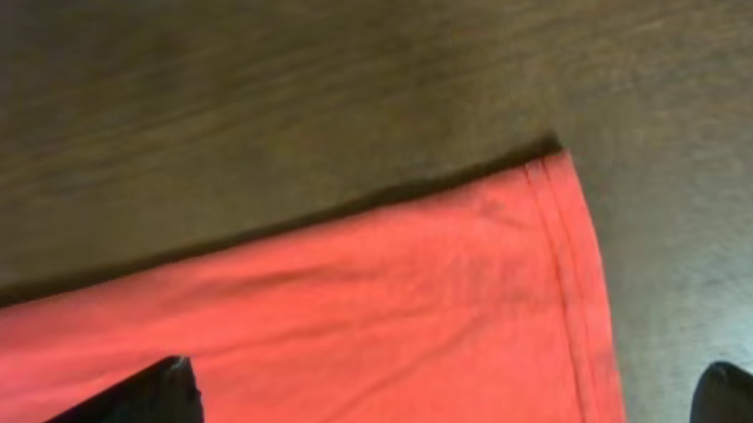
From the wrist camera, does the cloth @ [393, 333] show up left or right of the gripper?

My answer: left.

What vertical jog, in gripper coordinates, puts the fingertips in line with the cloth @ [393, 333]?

You'd move 52 mm down.

